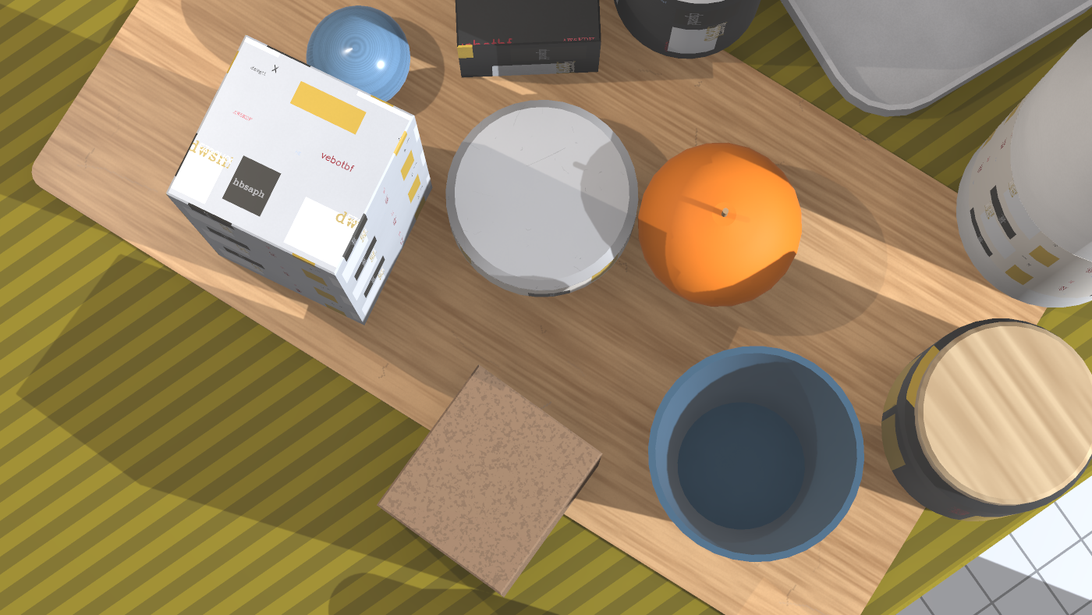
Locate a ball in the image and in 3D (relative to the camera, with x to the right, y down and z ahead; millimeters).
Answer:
(361, 50), at (-81, -113, 1293)

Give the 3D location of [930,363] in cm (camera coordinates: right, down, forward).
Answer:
(15.9, 2.3, 122.5)

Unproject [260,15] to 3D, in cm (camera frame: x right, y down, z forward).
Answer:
(-13.0, -13.3, 134.2)

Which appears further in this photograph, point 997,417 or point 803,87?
point 803,87

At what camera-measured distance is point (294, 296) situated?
1.328 metres

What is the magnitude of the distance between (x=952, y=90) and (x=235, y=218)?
14.55 inches

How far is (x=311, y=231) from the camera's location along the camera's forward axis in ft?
3.738

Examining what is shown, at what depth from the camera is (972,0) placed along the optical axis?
4.406 ft

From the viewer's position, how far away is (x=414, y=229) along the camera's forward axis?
4.369 ft

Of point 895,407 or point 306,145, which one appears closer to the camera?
point 306,145

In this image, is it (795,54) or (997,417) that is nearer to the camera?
(997,417)

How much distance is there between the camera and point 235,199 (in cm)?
114.1

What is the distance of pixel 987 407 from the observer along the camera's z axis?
121.2 cm

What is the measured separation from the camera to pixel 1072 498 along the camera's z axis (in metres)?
1.969

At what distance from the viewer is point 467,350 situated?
1326 mm

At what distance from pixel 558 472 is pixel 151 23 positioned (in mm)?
295

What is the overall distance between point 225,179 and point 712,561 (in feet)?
1.017

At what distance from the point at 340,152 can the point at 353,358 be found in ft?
0.658
